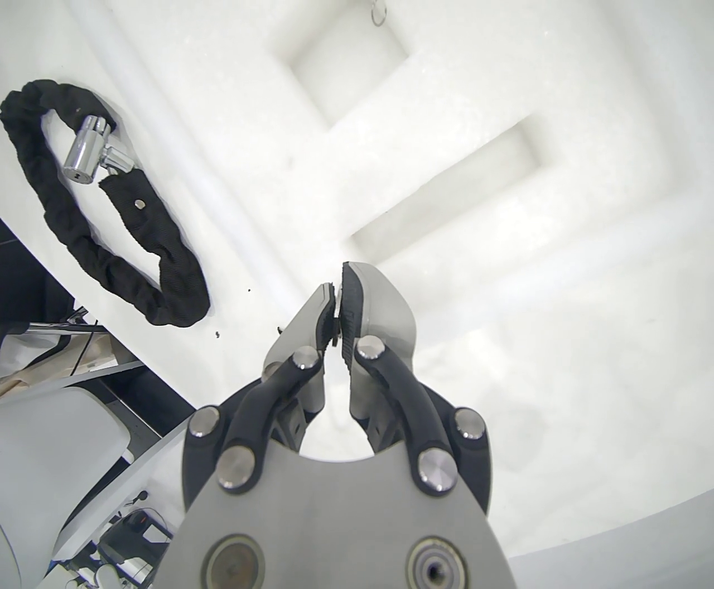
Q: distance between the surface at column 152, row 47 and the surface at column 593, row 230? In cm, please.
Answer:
23.7
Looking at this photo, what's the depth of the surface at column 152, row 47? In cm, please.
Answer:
13.1
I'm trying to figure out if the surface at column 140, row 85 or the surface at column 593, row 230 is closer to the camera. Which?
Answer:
surface at column 593, row 230
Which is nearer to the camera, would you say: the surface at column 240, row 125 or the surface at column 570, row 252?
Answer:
surface at column 570, row 252
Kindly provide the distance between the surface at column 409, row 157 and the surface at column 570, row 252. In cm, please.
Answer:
8.4
